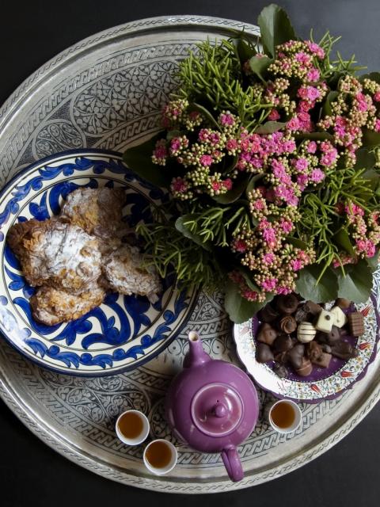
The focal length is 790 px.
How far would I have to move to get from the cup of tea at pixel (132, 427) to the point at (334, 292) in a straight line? 393mm
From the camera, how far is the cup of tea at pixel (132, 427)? 1233mm
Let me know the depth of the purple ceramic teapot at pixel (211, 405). 1118mm
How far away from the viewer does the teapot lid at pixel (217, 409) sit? 1095mm
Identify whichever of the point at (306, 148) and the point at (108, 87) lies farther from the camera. the point at (108, 87)
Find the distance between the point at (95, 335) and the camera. 1214mm
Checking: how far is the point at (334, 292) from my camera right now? 1079mm
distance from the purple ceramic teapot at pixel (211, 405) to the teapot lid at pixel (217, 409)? 24mm
